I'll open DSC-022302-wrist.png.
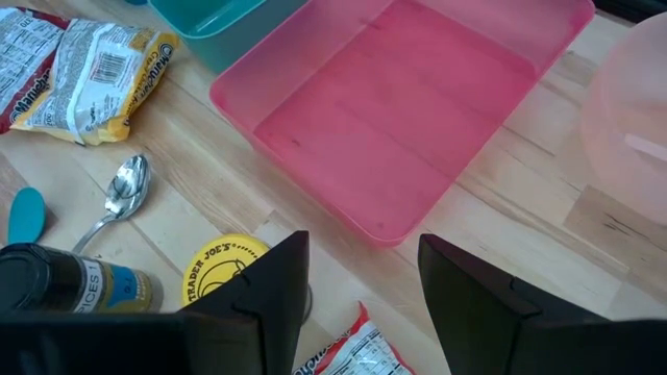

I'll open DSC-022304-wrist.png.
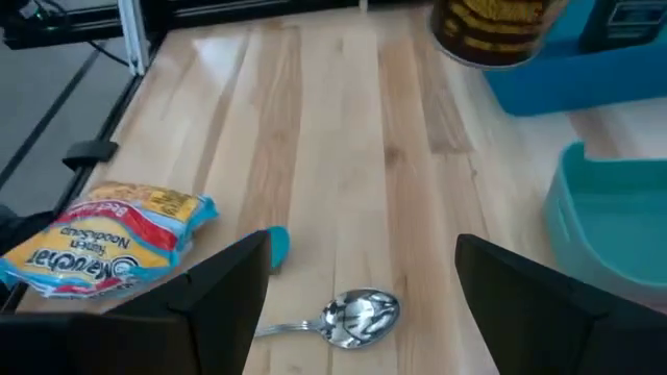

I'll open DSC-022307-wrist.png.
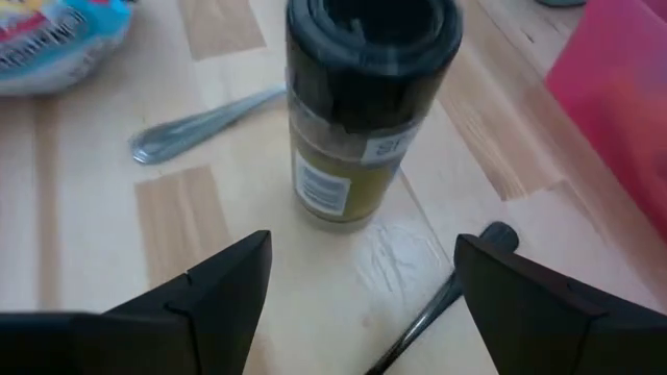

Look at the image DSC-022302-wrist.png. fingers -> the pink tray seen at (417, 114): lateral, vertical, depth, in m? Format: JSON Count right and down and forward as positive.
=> {"right_m": 0.065, "down_m": -0.011, "forward_m": 0.217}
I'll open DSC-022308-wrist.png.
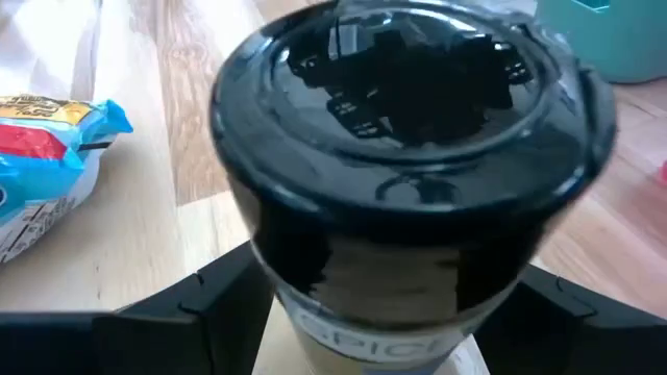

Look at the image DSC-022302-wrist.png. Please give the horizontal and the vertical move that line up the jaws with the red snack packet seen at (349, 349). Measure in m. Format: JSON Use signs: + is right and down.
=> {"right_m": -0.001, "down_m": 0.115}
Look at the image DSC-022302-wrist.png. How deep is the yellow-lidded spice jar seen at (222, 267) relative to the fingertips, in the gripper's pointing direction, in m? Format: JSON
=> {"estimate_m": 0.041}
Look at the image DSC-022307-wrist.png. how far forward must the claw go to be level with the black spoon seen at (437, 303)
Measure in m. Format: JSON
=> {"estimate_m": 0.029}
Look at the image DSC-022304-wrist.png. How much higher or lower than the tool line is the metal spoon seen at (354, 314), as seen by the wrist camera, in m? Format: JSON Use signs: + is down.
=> {"down_m": 0.102}
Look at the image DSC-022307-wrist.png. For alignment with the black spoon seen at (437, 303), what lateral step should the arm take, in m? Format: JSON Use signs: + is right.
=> {"right_m": 0.036}
